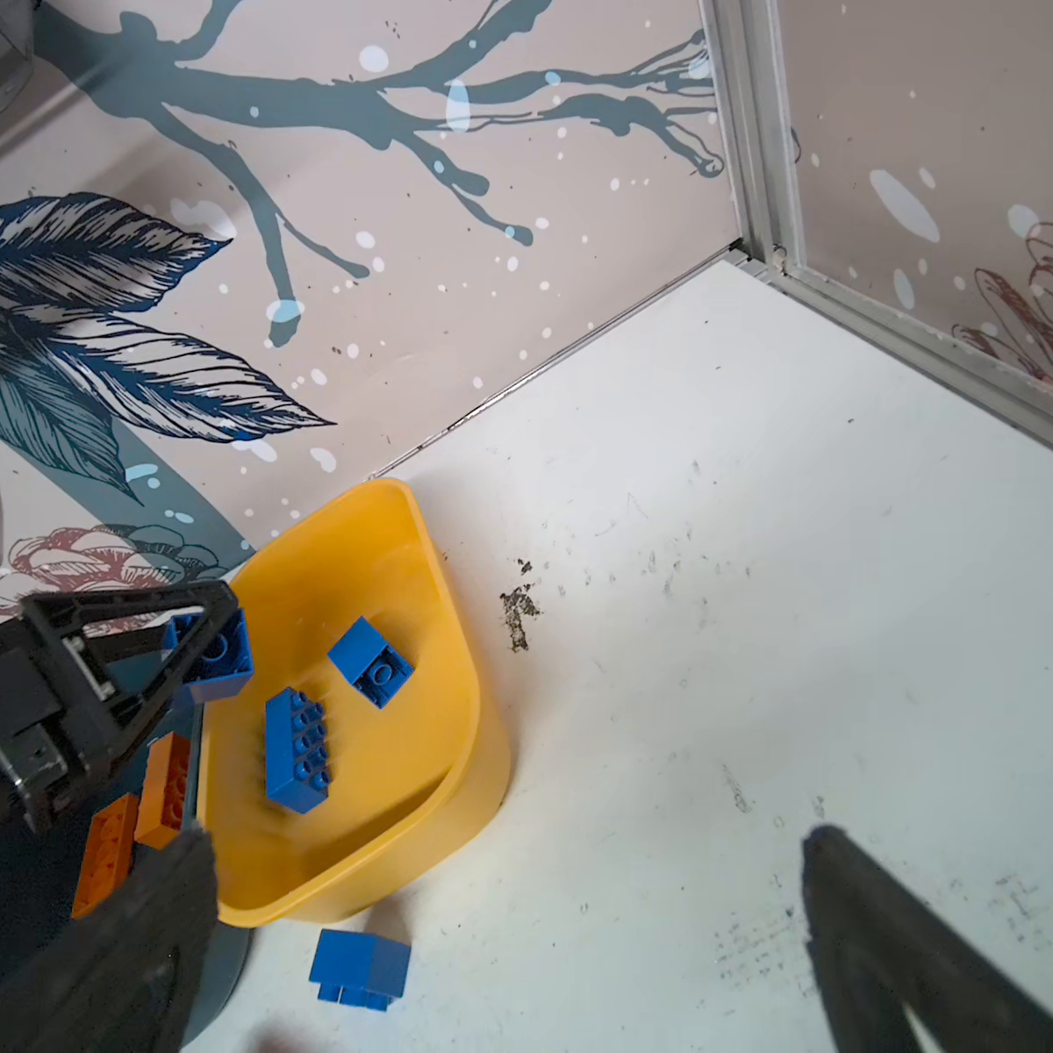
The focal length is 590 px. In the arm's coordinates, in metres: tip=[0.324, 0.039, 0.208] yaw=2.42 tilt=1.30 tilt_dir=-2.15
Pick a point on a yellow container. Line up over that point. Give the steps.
Yellow container: at (421, 755)
Going straight down, the gripper lands at: (739, 1025)
Gap right in the picture ≈ -0.145 m
Gap up in the picture ≈ 0.124 m
Picture right, in the arm's axes = (cos(yaw), sin(yaw)) = (cos(2.42), sin(2.42)) = (-0.751, 0.661)
Picture up, in the arm's axes = (-sin(yaw), cos(yaw)) = (-0.661, -0.751)
Move = gap right * picture right + gap up * picture up = -0.145 * (-0.751, 0.661) + 0.124 * (-0.661, -0.751) = (0.027, -0.189) m
New position = tip + move = (0.324, 0.039) + (0.027, -0.189) = (0.351, -0.150) m
Length of the move = sqrt(0.027^2 + (-0.189)^2) = 0.191 m
Lined up before the move (within 0.02 m)? 0.191 >= 0.02, so no
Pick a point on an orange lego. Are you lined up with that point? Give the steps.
Orange lego: at (105, 864)
Going straight down, the gripper lands at: (739, 1025)
Gap right in the picture ≈ -0.374 m
Gap up in the picture ≈ 0.095 m
Picture right, in the arm's axes = (cos(yaw), sin(yaw)) = (cos(2.42), sin(2.42)) = (-0.751, 0.661)
Picture up, in the arm's axes = (-sin(yaw), cos(yaw)) = (-0.661, -0.751)
Move = gap right * picture right + gap up * picture up = -0.374 * (-0.751, 0.661) + 0.095 * (-0.661, -0.751) = (0.218, -0.319) m
New position = tip + move = (0.324, 0.039) + (0.218, -0.319) = (0.542, -0.280) m
Length of the move = sqrt(0.218^2 + (-0.319)^2) = 0.386 m
Lined up (within 0.02 m)? 0.386 >= 0.02, so no
